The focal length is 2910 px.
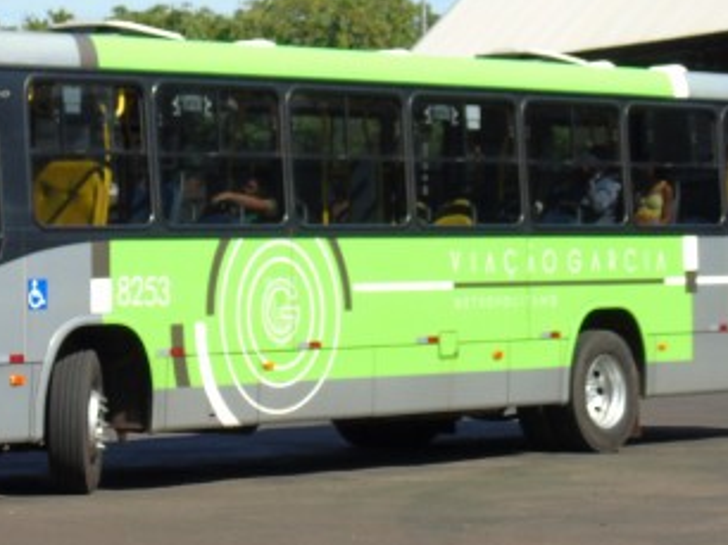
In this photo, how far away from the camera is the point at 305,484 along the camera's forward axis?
19885mm

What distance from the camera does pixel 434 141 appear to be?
21742mm

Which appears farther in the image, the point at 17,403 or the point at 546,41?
the point at 546,41

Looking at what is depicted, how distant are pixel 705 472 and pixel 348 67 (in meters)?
3.86

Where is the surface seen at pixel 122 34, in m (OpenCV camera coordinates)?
(-1.66, -1.63, 19.91)

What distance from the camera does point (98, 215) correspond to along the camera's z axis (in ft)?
62.1

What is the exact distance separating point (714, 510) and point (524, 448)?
6.20m

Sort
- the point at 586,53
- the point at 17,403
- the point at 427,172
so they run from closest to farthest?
the point at 17,403, the point at 427,172, the point at 586,53

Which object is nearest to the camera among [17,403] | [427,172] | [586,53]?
[17,403]

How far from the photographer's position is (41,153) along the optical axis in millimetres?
18632

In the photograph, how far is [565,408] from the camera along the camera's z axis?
2284 centimetres

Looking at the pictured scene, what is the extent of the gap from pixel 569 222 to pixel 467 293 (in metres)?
1.39

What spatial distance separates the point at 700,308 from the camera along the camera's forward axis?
23.9m

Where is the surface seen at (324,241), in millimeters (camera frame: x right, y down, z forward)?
(-278, -219, 20636)

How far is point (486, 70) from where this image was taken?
22.4 m

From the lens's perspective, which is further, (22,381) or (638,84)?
(638,84)

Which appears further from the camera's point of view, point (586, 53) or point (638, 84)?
point (586, 53)

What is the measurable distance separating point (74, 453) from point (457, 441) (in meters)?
6.55

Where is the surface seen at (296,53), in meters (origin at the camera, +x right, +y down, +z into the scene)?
(-0.48, -1.56, 20.66)

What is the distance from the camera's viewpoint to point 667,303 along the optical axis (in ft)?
77.5

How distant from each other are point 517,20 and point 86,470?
35.0 metres

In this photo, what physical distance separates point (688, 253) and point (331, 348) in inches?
171

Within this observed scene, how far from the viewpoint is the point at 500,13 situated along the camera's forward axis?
177 feet
